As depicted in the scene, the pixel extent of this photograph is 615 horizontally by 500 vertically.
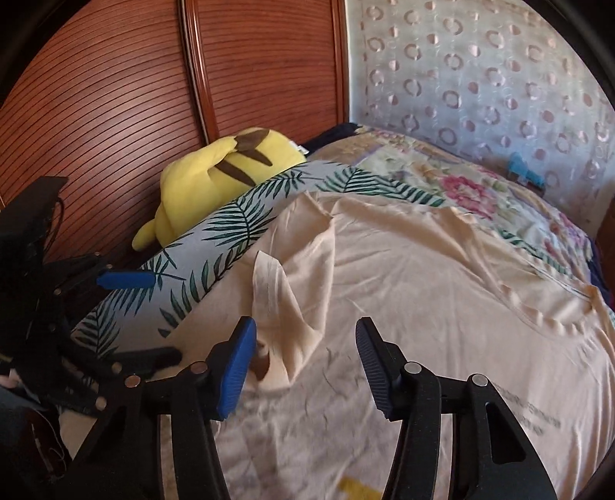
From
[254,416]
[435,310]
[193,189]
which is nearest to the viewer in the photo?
[254,416]

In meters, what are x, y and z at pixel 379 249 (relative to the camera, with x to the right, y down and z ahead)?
(0.065, -0.012, 0.210)

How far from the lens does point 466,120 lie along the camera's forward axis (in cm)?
117.4

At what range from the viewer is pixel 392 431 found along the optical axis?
0.11 metres

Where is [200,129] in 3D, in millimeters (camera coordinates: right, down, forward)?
(-308, -382, 562)

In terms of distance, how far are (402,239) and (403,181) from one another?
2.068ft

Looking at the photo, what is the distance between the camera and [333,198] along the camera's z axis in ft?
0.89

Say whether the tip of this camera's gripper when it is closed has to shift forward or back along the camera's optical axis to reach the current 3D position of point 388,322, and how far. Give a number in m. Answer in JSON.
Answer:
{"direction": "forward", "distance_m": 0.032}

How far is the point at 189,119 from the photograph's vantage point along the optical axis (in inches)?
20.43

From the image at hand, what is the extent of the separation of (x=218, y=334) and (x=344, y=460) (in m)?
0.12

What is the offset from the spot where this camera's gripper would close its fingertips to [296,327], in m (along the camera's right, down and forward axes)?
(-0.008, 0.008, 0.032)

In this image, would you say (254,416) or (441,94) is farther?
(441,94)

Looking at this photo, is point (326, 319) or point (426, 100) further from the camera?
point (426, 100)

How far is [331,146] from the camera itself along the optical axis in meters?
0.85

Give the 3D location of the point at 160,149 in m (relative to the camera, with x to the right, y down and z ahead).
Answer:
(-0.392, -0.303, 0.499)

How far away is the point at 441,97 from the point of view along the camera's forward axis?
46.90 inches

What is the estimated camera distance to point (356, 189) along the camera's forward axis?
0.28 m

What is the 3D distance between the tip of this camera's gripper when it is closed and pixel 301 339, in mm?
30

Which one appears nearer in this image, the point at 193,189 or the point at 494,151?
the point at 193,189

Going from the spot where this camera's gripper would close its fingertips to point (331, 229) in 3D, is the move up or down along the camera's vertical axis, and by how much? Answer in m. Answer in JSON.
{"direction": "up", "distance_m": 0.068}

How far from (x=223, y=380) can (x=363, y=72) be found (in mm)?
2120

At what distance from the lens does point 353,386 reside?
13.3cm

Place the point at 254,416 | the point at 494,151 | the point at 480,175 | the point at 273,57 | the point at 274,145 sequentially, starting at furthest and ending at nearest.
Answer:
the point at 494,151 > the point at 480,175 > the point at 273,57 > the point at 274,145 > the point at 254,416

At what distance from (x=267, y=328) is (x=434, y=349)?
0.12 meters

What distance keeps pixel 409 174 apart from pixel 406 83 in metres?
1.17

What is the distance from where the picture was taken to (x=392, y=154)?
0.88 meters

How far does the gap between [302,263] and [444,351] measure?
134 mm
